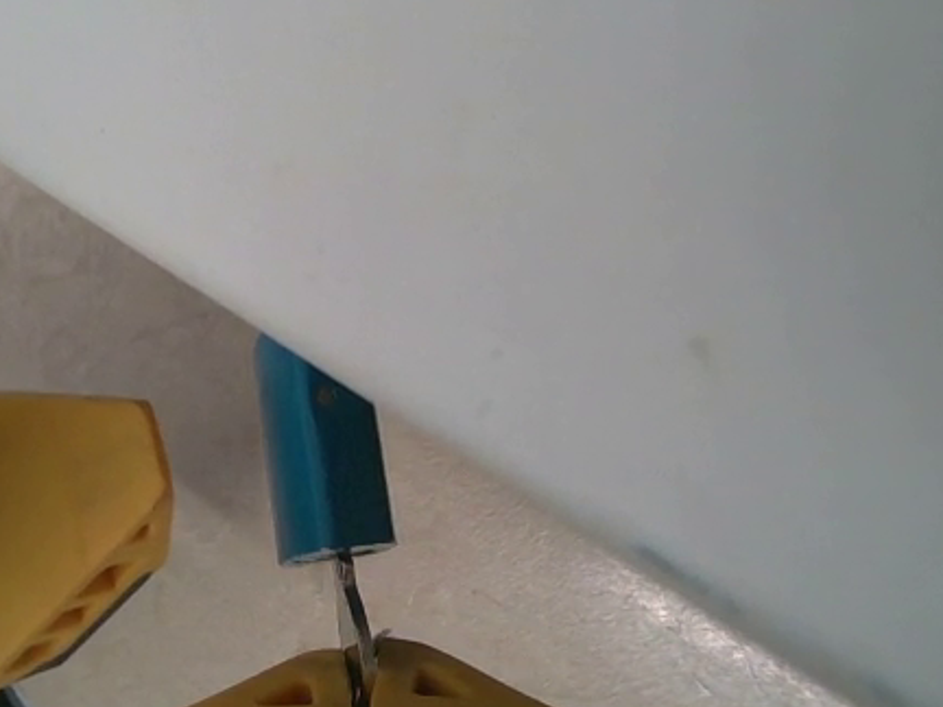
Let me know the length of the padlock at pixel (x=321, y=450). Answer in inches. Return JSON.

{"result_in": 0.8}

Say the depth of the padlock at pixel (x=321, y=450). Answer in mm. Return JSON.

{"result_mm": 85}

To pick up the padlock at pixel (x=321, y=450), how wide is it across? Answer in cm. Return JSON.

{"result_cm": 1.2}

